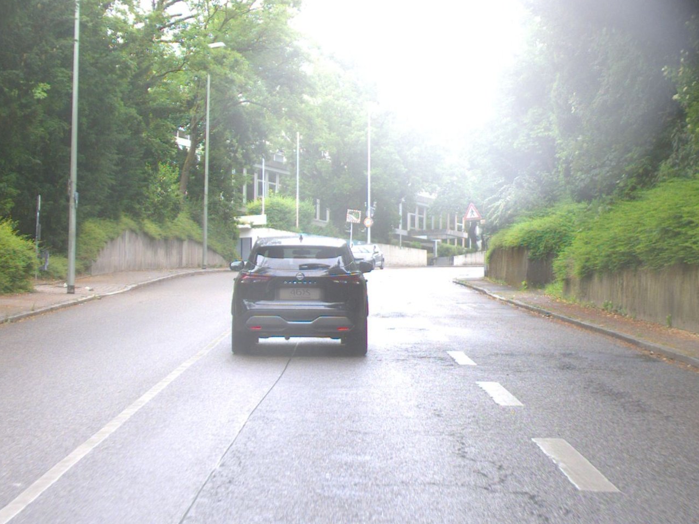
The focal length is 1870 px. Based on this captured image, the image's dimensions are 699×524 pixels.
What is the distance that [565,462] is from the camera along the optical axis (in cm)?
1277

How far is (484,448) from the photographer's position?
44.8 feet

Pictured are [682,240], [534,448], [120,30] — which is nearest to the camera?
[534,448]

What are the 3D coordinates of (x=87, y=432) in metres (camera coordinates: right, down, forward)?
(-2.05, 1.33, 14.62)

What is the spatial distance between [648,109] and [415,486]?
28589 millimetres

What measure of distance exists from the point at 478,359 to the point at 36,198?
37.2m

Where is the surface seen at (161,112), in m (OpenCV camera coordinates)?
(-7.17, -5.65, 71.15)

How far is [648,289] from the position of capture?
38.3 meters

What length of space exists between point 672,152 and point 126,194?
30.4 metres

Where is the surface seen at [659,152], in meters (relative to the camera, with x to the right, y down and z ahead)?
(6.83, -2.39, 41.06)

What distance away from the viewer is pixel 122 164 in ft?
201

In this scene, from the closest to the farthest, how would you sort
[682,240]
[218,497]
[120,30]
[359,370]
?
[218,497], [359,370], [682,240], [120,30]

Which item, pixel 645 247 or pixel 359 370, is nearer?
pixel 359 370

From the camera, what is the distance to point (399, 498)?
11139mm

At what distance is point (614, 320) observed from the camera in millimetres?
35134

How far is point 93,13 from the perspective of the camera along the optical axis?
48933 millimetres

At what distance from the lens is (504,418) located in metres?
16.0

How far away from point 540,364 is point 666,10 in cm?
566

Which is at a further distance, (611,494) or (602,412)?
(602,412)

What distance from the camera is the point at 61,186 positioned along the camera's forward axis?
59.2 meters

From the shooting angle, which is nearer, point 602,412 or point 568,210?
point 602,412

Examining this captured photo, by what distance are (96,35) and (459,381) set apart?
30872 mm

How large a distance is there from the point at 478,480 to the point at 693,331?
19.3 meters
